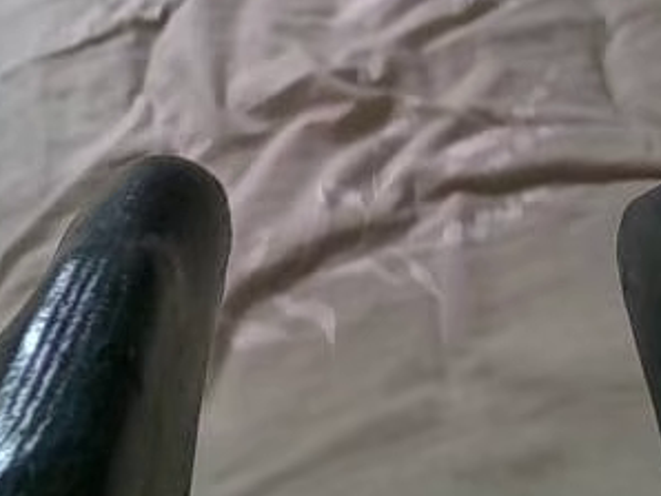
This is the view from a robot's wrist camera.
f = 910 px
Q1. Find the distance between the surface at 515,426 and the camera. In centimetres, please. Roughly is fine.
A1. 41

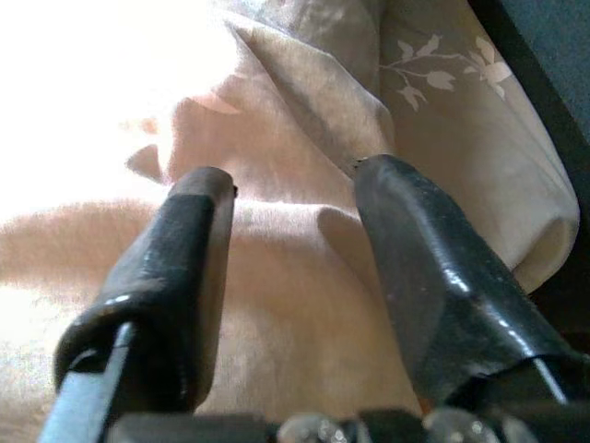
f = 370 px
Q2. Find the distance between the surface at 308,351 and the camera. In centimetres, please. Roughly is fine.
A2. 10

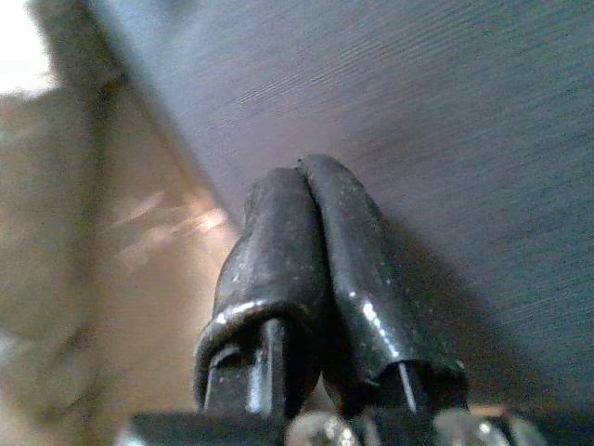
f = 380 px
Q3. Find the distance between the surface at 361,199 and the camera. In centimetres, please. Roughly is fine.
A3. 7

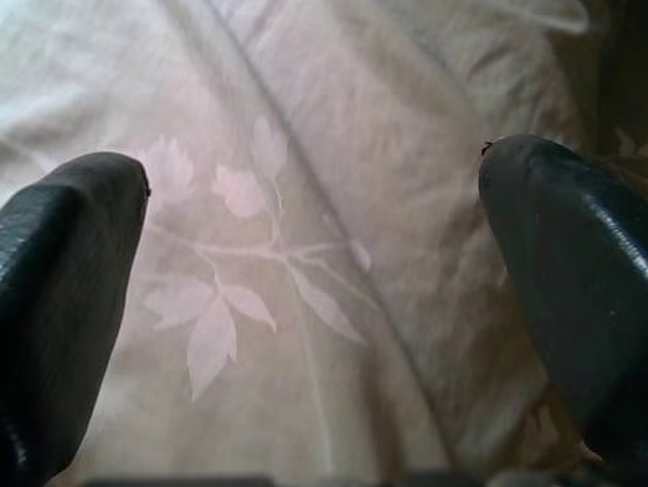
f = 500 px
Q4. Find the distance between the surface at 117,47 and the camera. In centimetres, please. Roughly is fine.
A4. 25

